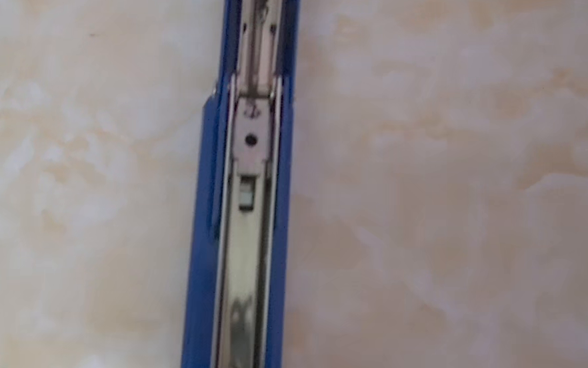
Along the camera's viewing axis, pixel <582, 318> is 7.1 in out.
The blue stapler seen at <243, 279> is at a depth of 5.4 in.
From pixel <582, 318> to the blue stapler seen at <243, 279> it is 4.7 in.
